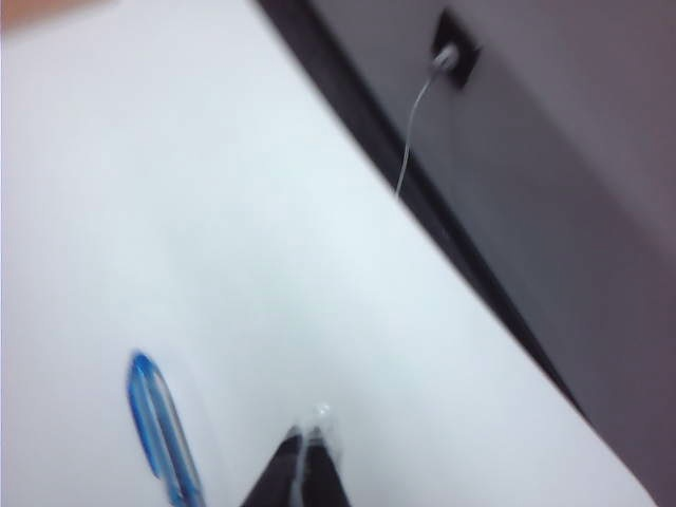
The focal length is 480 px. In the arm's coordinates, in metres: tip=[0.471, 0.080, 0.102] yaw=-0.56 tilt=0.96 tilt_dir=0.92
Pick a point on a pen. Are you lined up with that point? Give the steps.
Pen: at (162, 428)
Going straight down, the gripper lands at: (287, 449)
Gap right in the image ≈ -0.056 m
Gap up in the image ≈ 0.007 m
Image right, in the arm's axes = (cos(yaw), sin(yaw)) = (cos(-0.56), sin(-0.56)) = (0.847, -0.531)
Image up, in the arm's axes = (-sin(yaw), cos(yaw)) = (0.531, 0.847)
Move = gap right × image right + gap up × image up = -0.056 × (0.847, -0.531) + 0.007 × (0.531, 0.847) = (-0.044, 0.036) m
New position = tip + move = (0.471, 0.080) + (-0.044, 0.036) = (0.427, 0.116) m
Length of the move = √((-0.044)² + 0.036²) = 0.057 m
Lined up (within 0.02 m)? 0.057 ≥ 0.02, so no
